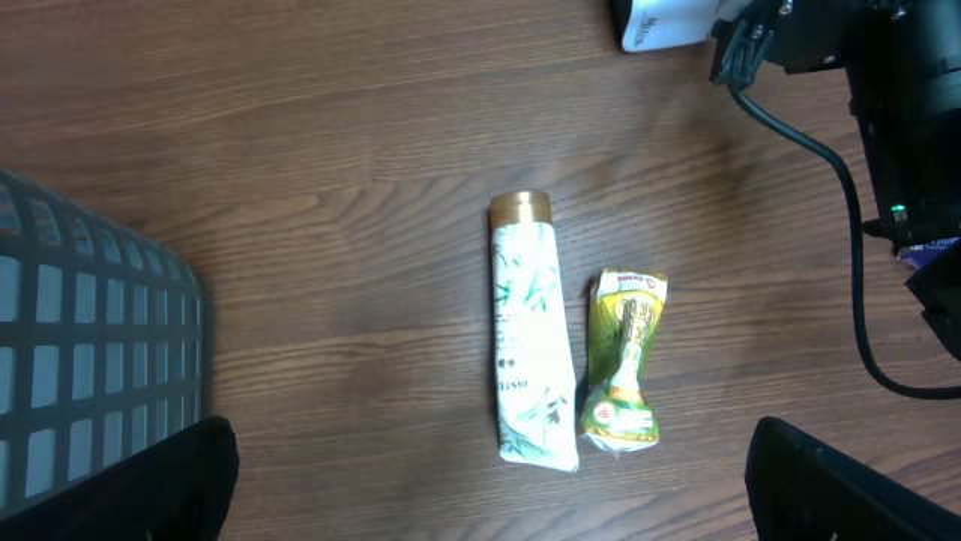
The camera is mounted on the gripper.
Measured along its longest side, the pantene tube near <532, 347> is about two hundred two millimetres.
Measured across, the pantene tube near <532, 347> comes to fifty-two millimetres.
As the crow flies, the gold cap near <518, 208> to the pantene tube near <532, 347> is one hundred six millimetres.
